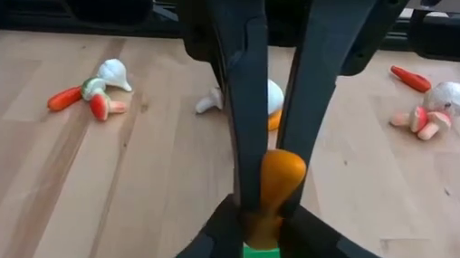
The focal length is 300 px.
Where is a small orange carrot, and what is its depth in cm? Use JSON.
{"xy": [61, 101], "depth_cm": 32.0}
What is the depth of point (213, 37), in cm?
11.2
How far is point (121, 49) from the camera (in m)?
0.408
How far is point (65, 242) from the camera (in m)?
0.232
